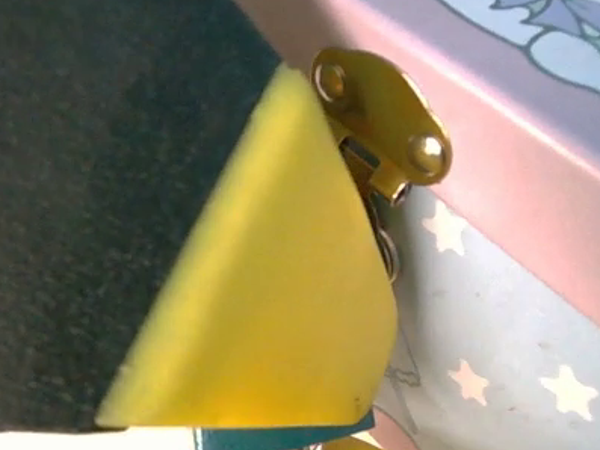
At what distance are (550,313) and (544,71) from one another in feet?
0.086

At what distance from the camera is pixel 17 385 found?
0.136 feet

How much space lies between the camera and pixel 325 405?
0.212 feet

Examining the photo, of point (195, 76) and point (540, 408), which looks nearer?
point (195, 76)

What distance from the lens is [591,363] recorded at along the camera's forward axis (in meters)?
0.065

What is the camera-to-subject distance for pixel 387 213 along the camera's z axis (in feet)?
0.254

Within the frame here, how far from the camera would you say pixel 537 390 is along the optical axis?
0.244 feet

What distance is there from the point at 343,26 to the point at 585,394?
0.051 meters

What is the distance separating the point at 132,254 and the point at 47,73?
0.051 ft

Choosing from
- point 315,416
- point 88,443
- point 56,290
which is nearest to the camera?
point 56,290

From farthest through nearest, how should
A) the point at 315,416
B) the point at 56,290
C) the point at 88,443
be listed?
1. the point at 88,443
2. the point at 315,416
3. the point at 56,290

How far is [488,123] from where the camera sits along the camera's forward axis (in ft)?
0.188

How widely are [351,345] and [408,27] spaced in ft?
0.114

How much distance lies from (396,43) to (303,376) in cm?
3.6

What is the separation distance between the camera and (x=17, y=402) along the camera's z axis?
0.135 ft

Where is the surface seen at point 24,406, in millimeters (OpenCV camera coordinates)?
(-20, 13, 41)

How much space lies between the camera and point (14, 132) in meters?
0.044

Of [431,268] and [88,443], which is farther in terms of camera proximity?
[88,443]

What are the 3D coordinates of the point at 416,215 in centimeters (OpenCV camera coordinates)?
(1.4, -0.1, 7.4)

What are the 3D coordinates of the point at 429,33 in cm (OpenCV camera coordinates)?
(1.3, -2.0, 6.2)

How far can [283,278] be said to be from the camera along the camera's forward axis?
0.179 ft

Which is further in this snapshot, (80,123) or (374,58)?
(374,58)
